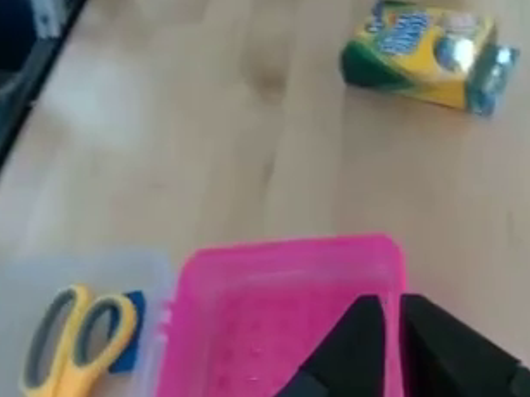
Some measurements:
**Question:** Which of these two is further from the camera: the green-yellow crayon box, the small blue eraser at (123, 365)?
**Answer:** the green-yellow crayon box

**Question:** Longest visible extent of the green-yellow crayon box? (in metres)
**Answer:** approximately 0.122 m

**Question:** How far from the camera would you say the scissors is? (in metres)
**Answer:** approximately 0.323 m

